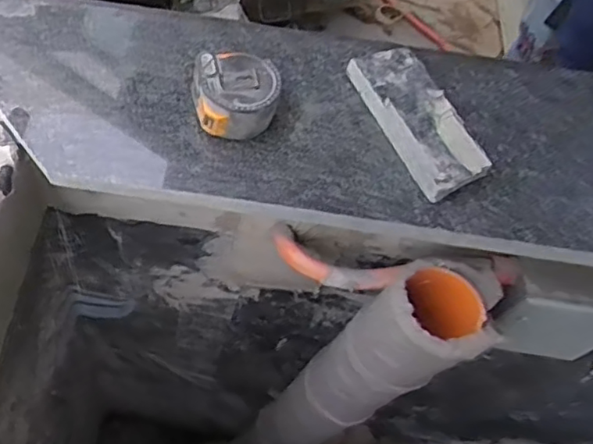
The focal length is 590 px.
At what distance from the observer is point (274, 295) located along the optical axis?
0.761 metres

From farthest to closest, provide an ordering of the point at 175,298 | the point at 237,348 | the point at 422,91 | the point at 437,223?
the point at 237,348
the point at 175,298
the point at 422,91
the point at 437,223

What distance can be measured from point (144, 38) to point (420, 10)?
2.451 metres

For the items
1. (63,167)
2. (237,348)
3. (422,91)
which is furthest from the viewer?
(237,348)

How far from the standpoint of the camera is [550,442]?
4.109 ft

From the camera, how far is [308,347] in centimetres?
91.0

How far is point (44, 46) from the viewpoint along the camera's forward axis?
53.0 cm

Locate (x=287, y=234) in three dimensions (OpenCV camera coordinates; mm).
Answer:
(-11, 13, 604)

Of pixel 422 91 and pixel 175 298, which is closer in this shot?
pixel 422 91

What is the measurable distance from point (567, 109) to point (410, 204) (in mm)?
206

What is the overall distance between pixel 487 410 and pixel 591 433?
221 mm

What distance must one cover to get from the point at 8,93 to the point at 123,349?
1.955 ft

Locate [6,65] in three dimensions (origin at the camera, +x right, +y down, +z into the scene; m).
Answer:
(-0.261, -0.142, 0.508)

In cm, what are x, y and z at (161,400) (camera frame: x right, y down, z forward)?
(-29.3, 39.0, 123.8)

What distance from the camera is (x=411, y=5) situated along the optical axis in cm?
279.8

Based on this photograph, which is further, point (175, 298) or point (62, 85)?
point (175, 298)

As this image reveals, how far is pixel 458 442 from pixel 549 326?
775 millimetres

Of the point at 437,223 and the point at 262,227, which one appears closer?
the point at 437,223

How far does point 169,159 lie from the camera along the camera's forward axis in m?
0.493

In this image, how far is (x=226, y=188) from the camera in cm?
49.1

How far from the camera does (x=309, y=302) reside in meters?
0.770

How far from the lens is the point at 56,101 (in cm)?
50.1

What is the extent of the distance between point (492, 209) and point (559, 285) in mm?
138
